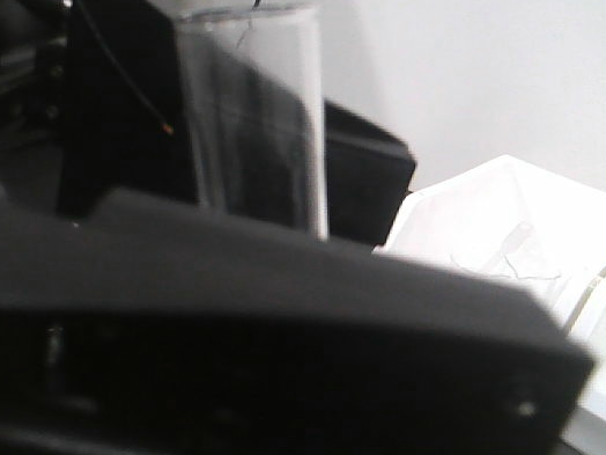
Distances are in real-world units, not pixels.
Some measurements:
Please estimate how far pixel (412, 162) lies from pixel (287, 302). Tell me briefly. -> My estimate is 4.6 in.
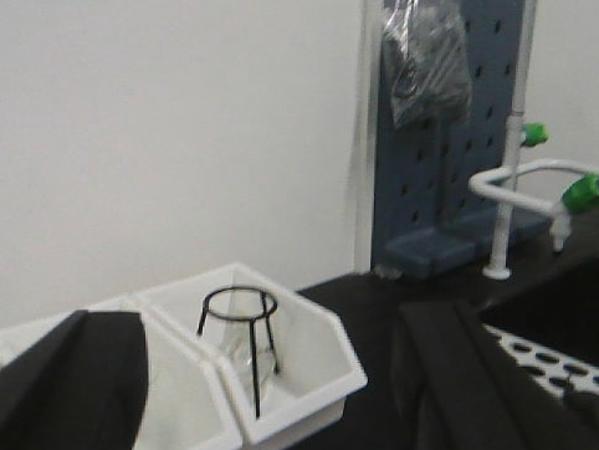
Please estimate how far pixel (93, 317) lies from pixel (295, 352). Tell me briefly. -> My estimate is 24.9 in.
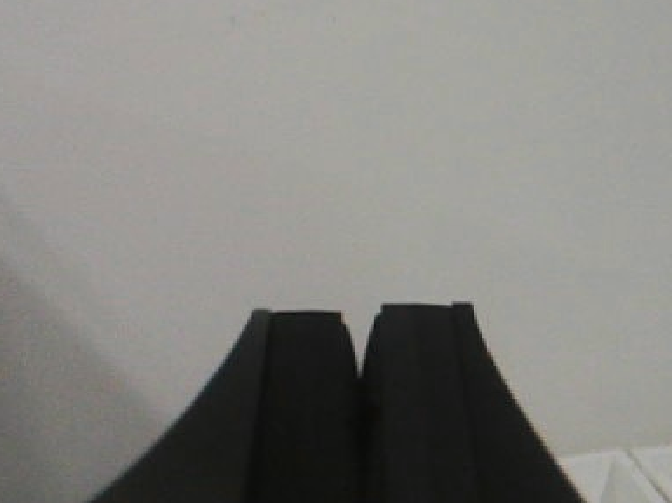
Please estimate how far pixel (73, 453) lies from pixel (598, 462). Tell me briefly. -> My estimate is 18.3 in.
